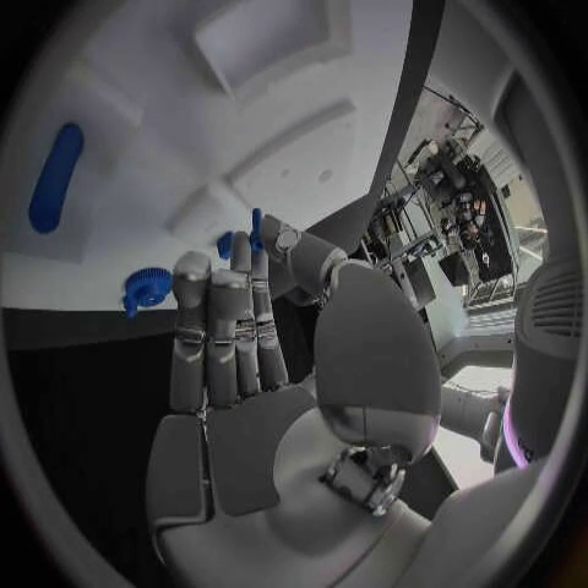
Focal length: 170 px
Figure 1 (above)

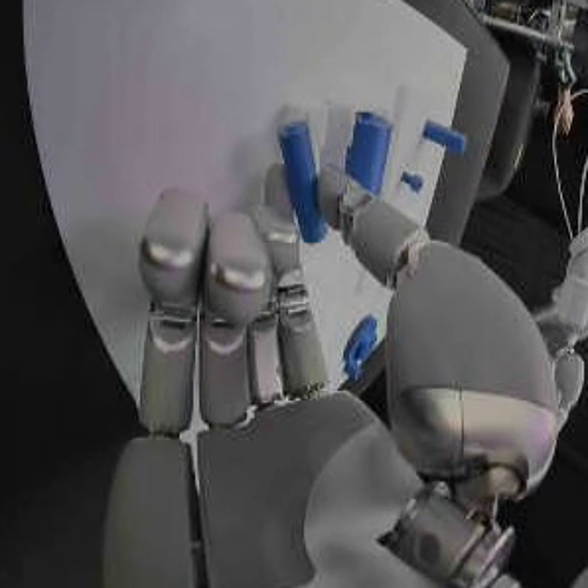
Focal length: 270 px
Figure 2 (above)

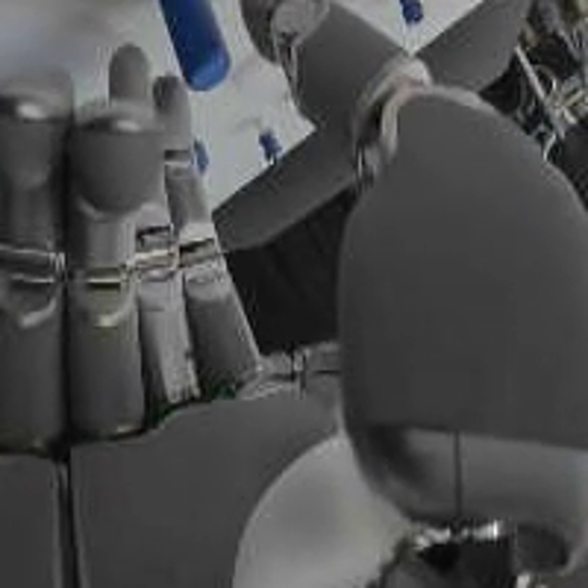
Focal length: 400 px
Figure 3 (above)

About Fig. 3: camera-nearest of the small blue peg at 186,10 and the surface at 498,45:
small blue peg at 186,10
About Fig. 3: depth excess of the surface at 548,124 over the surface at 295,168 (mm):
594
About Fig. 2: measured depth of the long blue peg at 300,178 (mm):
124
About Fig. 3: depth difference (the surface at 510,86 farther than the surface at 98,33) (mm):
1119
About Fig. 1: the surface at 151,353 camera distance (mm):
347
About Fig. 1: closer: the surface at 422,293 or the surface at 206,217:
surface at 206,217
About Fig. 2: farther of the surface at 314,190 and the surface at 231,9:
surface at 314,190
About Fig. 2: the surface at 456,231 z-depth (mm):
566
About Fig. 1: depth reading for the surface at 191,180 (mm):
97
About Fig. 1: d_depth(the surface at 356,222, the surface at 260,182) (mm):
210
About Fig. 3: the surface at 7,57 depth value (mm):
112
